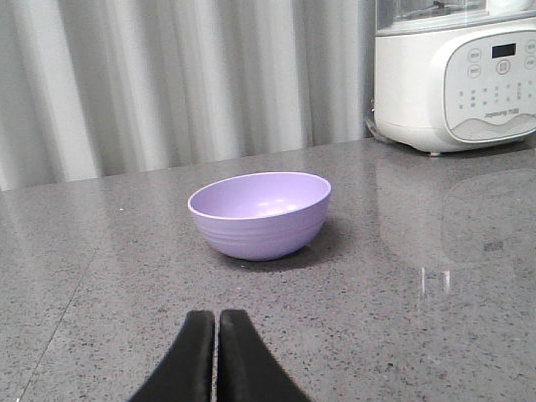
Tell me which way, left or right, the TCP should go for the bowl.
right

From the fingertips, how far forward (along the gripper axis) is the bowl, in cm?
28.2

